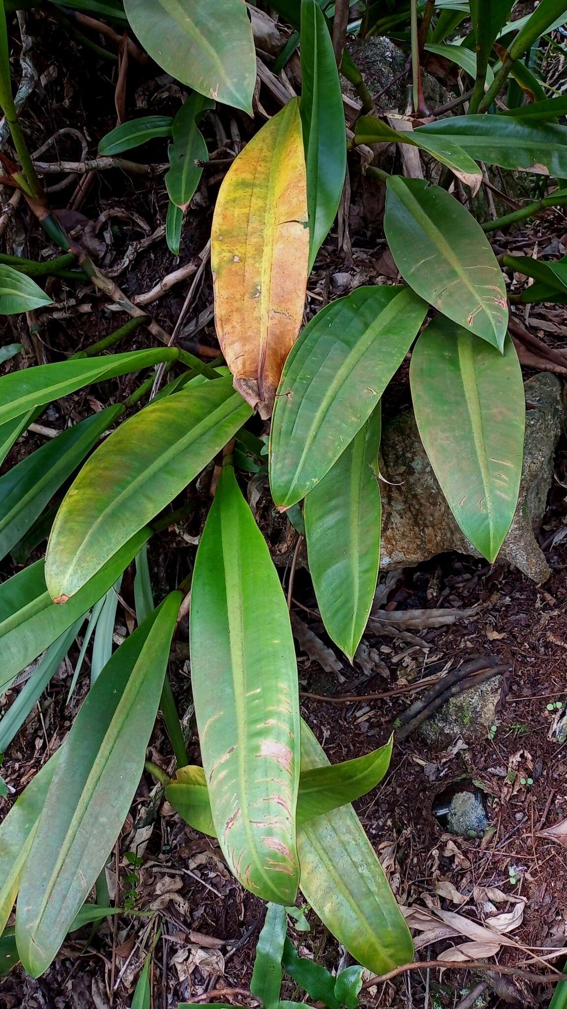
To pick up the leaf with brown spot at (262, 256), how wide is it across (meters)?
approximately 0.056 m
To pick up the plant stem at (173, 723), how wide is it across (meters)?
approximately 0.011 m
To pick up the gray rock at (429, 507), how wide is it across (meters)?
approximately 0.159 m
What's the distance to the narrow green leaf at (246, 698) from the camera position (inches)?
approximately 16.8 in
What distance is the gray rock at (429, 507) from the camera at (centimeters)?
approximately 63.0 cm
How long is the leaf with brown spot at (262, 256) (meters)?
approximately 0.184 m
